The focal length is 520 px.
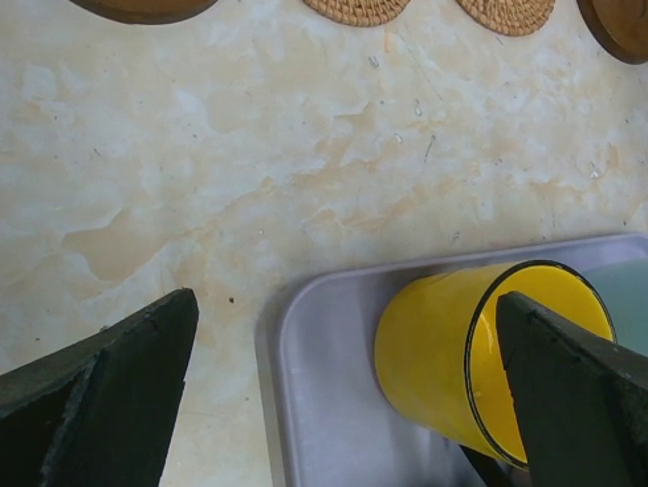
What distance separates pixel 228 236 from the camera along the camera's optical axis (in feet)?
0.840

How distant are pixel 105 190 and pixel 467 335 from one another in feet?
0.556

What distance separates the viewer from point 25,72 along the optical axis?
229 mm

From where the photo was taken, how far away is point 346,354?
0.884 ft

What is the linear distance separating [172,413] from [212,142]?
0.515ft

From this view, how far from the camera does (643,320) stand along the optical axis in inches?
9.60

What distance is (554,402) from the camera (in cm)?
10.7

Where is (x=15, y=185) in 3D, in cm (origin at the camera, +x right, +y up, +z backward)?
(-13.1, 2.5, -22.2)

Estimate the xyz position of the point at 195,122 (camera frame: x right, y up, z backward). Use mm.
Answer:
(-63, 59, -256)

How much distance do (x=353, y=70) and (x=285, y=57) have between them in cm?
4.1

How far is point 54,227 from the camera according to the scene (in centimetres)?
22.6

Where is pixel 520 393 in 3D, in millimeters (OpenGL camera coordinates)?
(49, -37, -128)

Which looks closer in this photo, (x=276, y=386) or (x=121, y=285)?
(x=121, y=285)

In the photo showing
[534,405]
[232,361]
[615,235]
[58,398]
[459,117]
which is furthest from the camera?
[615,235]

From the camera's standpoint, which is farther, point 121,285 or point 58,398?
point 121,285

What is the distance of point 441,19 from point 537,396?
0.911ft

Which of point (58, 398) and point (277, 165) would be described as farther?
point (277, 165)

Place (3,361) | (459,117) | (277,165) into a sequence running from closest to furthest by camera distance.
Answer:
(3,361)
(277,165)
(459,117)

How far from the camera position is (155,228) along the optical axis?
0.243 m

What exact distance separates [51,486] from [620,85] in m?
0.446

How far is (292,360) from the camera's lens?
25.8cm

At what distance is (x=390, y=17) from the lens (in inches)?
12.07
